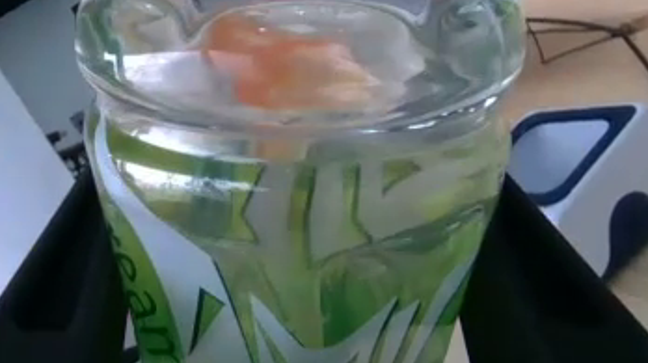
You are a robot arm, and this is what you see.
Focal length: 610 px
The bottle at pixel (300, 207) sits 8 cm from the camera.
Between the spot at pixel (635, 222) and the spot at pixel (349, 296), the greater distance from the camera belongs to the spot at pixel (635, 222).
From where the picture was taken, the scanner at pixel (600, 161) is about 36 cm away.
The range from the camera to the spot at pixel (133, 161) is 8 cm.
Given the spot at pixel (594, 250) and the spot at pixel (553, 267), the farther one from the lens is the spot at pixel (594, 250).
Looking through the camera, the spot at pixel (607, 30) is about 73 cm away.
